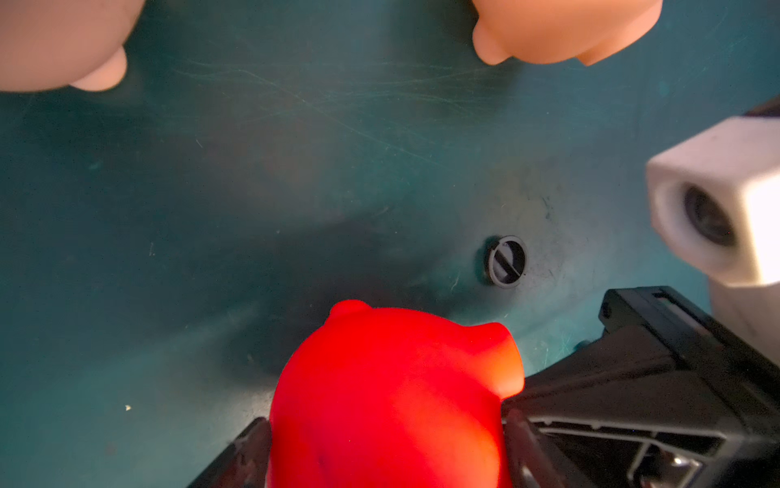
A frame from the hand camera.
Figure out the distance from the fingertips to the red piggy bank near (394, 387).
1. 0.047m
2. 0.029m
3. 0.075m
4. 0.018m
4
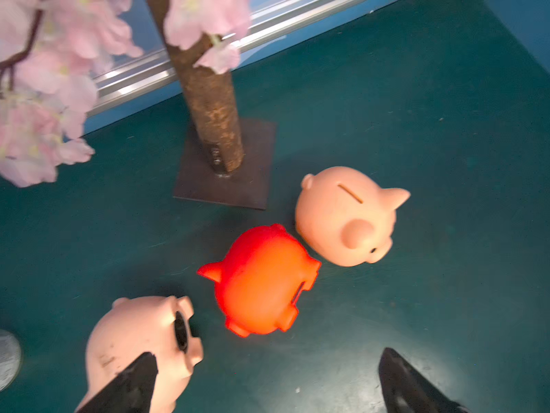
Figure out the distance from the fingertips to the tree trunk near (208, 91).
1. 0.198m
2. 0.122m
1
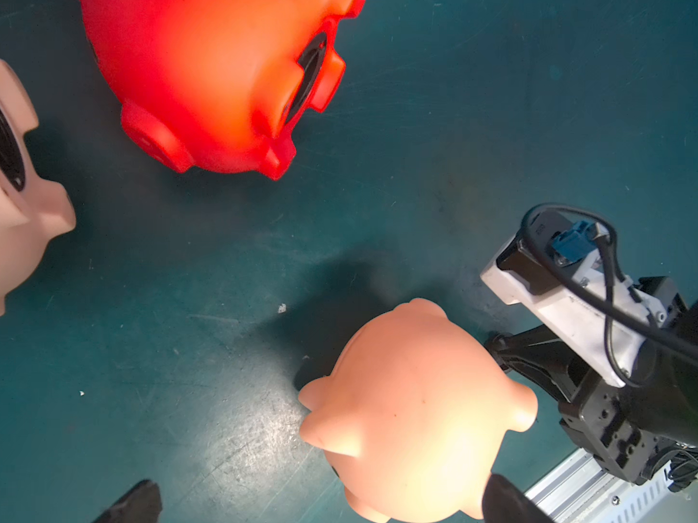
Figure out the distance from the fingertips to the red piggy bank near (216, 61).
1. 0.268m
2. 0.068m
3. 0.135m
3
